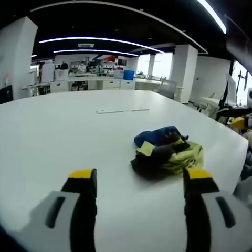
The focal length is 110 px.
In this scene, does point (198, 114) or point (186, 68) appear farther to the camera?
point (186, 68)

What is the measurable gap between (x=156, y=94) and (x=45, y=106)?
1.049 m

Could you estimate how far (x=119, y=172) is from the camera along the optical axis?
240 millimetres

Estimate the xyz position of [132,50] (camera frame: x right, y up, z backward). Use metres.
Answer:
(0.299, 4.986, -6.139)

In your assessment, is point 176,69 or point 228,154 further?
point 176,69

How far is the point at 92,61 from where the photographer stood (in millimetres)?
5400

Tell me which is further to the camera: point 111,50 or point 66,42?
point 111,50

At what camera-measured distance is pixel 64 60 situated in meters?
5.215

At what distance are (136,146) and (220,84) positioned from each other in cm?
514.5

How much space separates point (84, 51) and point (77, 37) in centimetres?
238.1

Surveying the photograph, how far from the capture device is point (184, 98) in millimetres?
4243

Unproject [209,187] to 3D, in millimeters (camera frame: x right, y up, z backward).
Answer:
(64, -50, -58)

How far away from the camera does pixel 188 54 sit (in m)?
3.253

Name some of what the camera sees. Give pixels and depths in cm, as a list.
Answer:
- white table (45, 131): 34.2 cm
- thin pale strip (123, 110): 58.8 cm

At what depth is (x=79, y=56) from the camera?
18.071 feet

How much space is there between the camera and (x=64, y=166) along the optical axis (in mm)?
229

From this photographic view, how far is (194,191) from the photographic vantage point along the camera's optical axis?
64 mm

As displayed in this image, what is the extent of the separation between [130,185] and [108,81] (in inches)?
96.49
